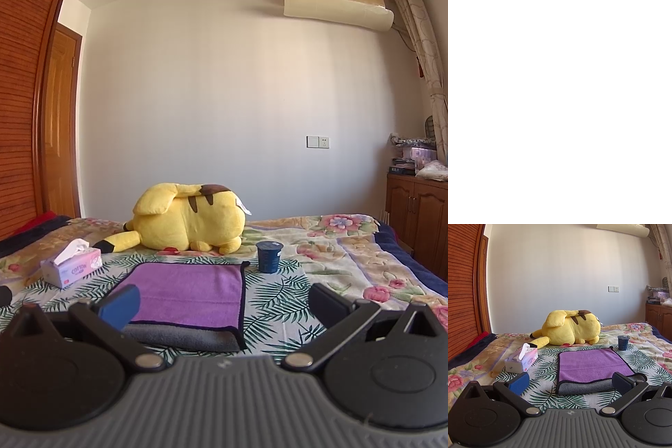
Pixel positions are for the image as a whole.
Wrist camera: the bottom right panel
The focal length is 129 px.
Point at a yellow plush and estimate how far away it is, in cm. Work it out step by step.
Pixel: (570, 329)
Edges: (563, 310), (566, 343)
Span in pixels = sqrt((566 - 563)^2 + (343 - 310)^2) = 33 px
Physical span: about 20.4 cm
Distance = focal length * physical span / span in pixels = 129 * 20.4 / 33 = 79.7 cm
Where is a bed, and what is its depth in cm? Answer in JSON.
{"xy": [656, 348], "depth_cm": 65.0}
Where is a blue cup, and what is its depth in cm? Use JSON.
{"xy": [623, 343], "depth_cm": 59.8}
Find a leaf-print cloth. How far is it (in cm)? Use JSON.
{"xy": [544, 369], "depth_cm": 47.6}
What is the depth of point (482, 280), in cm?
130.0
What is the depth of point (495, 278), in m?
1.439
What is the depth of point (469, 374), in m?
0.386
